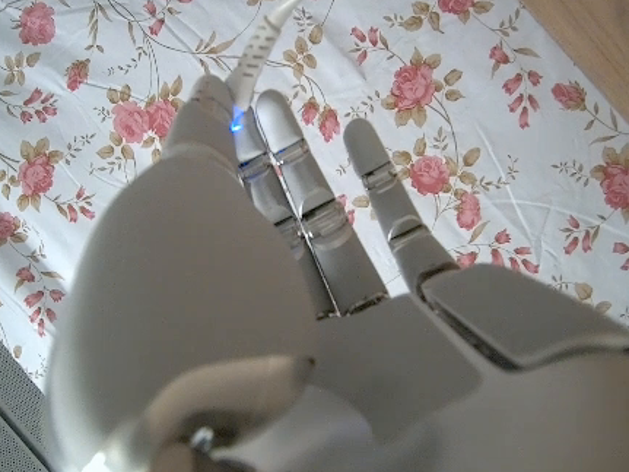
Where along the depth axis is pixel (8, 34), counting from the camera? 17.4 inches
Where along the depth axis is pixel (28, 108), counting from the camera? 17.3 inches
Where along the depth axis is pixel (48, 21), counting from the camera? 17.4 inches
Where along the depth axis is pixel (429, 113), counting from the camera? 17.8 inches
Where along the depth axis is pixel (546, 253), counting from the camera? 18.4 inches
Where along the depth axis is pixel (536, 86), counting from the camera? 18.2 inches
